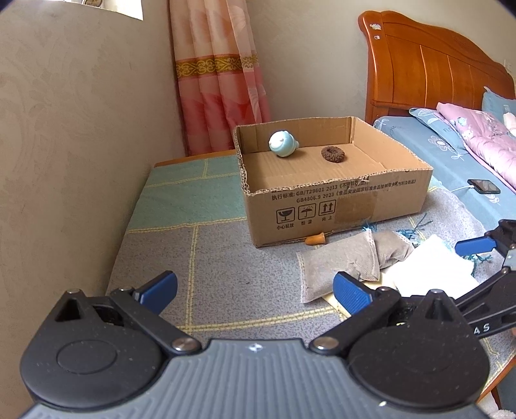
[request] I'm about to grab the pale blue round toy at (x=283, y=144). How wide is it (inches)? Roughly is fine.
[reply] 2
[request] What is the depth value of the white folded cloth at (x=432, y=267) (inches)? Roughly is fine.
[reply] 8
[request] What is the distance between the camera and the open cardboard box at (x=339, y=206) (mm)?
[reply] 261
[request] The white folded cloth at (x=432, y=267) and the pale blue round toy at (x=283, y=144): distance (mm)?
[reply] 306
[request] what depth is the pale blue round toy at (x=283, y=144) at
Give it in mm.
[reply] 405
